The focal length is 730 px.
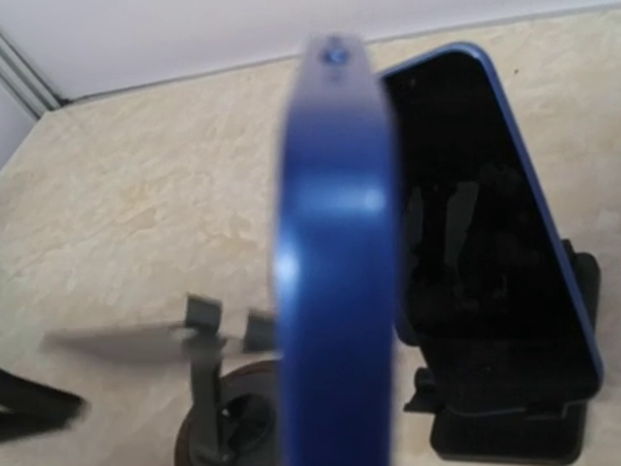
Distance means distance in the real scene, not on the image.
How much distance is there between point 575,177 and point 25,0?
2.191ft

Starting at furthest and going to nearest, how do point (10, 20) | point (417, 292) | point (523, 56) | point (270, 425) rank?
point (10, 20) → point (523, 56) → point (270, 425) → point (417, 292)

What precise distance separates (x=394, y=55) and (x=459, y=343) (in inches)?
13.89

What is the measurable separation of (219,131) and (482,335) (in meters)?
0.41

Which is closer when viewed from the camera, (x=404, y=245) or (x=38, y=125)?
(x=404, y=245)

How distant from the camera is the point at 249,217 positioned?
1.747ft

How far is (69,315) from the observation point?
563 millimetres

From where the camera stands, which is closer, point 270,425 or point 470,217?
point 470,217

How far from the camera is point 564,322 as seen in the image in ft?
0.86

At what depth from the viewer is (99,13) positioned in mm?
773

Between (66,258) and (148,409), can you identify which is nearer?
(148,409)

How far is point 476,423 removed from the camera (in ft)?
1.07

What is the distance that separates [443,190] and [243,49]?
20.03 inches

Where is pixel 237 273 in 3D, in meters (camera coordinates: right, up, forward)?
(-0.049, -0.028, 0.495)

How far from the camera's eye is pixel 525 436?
312 mm

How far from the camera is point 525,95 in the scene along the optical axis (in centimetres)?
47.6

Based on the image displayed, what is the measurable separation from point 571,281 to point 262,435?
189 mm

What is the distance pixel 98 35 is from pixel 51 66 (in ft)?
0.40

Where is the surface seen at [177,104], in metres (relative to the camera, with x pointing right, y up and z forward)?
(-0.132, 0.128, 0.719)

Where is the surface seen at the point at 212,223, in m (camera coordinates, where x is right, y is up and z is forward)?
(-0.074, 0.007, 0.550)

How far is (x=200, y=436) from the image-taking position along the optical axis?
363 mm

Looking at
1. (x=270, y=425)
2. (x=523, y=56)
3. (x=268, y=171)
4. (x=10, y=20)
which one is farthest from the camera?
(x=10, y=20)

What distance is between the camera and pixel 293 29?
68.4 cm
